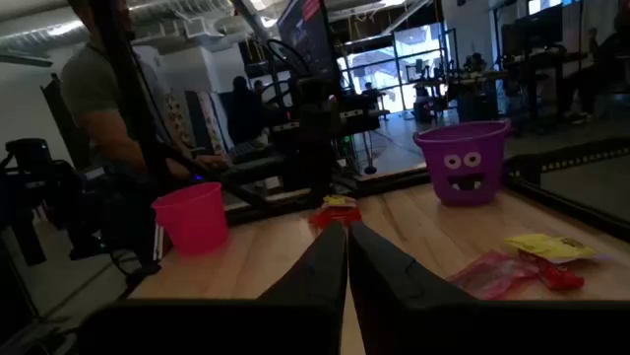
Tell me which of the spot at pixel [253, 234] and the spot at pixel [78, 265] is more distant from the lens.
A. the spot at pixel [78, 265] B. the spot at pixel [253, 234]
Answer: A.
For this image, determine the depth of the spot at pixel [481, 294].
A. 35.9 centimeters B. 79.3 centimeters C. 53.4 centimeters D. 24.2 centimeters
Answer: A.
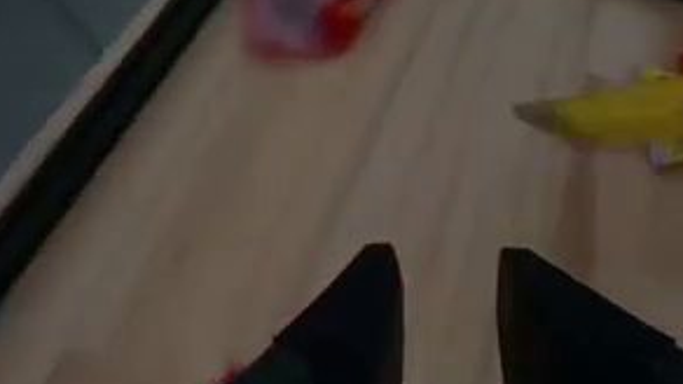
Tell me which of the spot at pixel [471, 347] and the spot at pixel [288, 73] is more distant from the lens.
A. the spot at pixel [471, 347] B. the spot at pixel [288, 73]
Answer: B.
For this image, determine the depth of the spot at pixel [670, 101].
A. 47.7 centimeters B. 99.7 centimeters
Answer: A.
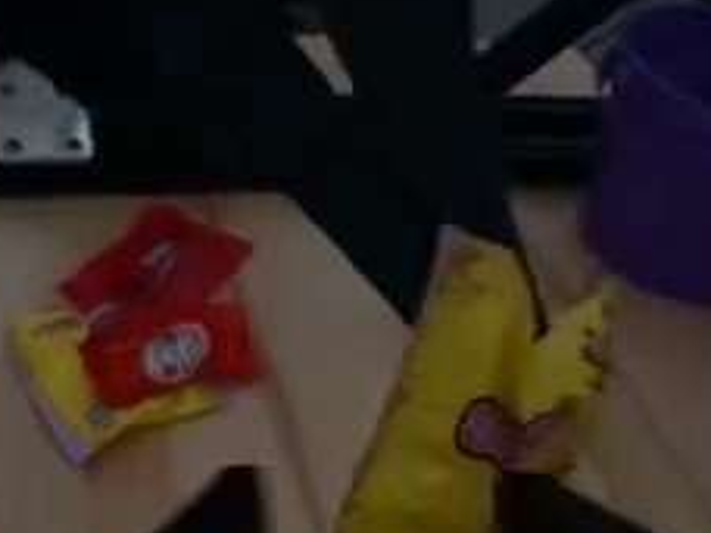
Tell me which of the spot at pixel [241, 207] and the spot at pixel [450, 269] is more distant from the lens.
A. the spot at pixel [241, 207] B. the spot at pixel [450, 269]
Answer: A.
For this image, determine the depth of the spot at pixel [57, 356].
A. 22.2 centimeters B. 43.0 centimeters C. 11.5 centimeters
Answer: B.
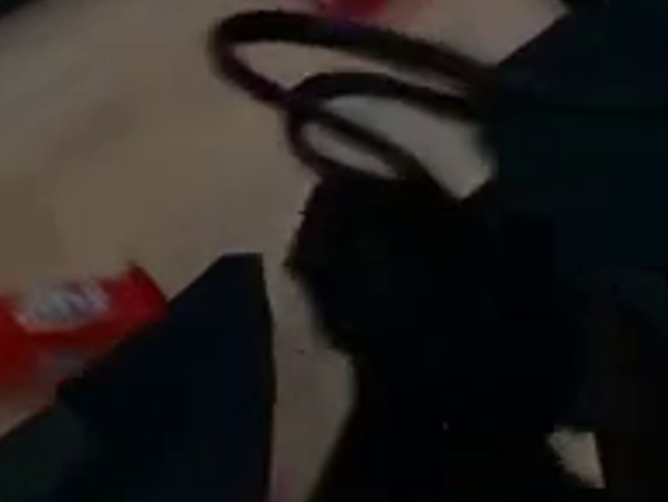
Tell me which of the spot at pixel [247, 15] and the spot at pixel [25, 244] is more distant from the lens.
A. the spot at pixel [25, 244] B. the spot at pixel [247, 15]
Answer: B.
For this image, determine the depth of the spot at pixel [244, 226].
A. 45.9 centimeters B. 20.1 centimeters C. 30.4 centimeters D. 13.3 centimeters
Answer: A.
